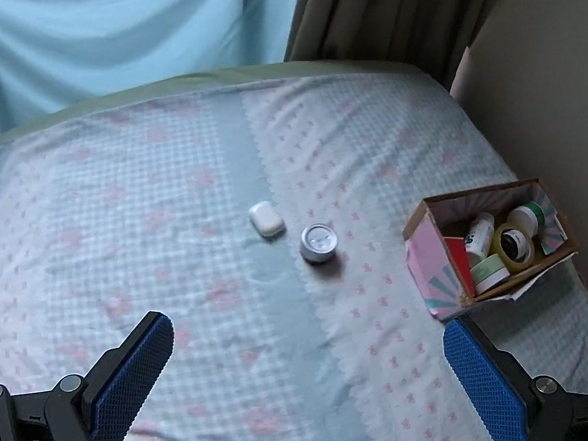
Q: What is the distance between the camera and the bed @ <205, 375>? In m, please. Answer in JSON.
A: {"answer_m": 0.378}
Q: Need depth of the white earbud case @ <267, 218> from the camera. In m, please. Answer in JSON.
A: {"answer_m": 0.506}
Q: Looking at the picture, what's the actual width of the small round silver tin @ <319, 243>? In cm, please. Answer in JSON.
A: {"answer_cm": 5.4}
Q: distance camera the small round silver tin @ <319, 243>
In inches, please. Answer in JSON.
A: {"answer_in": 18.6}
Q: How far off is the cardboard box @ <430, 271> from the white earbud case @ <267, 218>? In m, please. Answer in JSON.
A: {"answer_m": 0.267}
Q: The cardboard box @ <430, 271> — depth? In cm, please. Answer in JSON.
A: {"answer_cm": 46.2}
